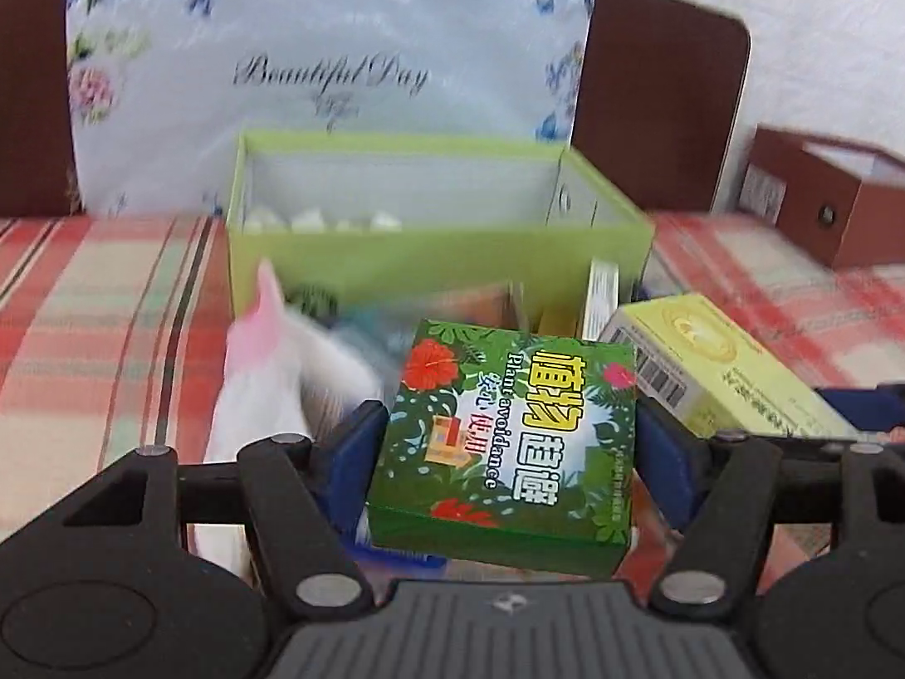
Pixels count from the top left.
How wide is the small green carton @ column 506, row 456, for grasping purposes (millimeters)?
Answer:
56 millimeters
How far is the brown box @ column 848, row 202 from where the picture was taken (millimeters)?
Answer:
585 millimeters
